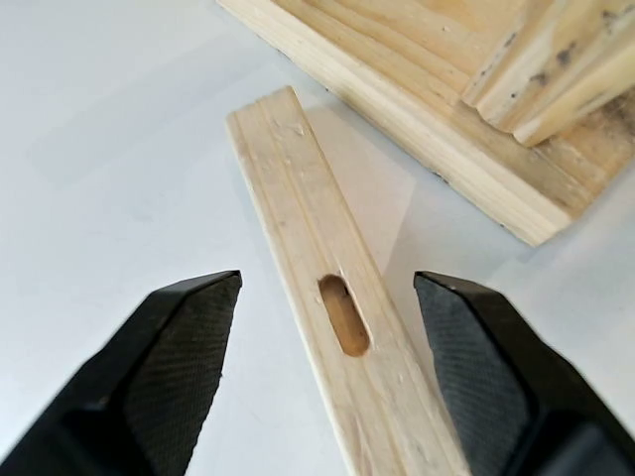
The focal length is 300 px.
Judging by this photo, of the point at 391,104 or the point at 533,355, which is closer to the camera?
the point at 533,355

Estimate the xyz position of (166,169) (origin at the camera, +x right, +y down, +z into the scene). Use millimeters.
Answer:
(-83, -47, 158)

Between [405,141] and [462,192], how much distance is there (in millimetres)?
37

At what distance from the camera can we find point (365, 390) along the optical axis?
99 mm

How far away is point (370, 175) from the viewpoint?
0.147m

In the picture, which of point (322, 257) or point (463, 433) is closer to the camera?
point (463, 433)

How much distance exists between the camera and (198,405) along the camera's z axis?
72 mm

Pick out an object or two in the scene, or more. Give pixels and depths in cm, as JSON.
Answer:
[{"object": "loose slotted slat", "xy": [337, 308], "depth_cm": 11.0}]

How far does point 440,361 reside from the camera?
8.0 centimetres

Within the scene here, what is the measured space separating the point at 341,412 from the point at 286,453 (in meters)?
0.034

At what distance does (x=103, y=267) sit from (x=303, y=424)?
0.384 ft

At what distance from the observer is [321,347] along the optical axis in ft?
0.343

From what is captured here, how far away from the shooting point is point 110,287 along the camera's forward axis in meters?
0.140

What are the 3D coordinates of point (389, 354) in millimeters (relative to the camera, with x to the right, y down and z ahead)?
(22, 33, 103)

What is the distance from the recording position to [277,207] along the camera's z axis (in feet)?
0.403

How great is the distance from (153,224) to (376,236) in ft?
0.358

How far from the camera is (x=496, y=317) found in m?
0.064

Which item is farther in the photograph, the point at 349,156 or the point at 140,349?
the point at 349,156
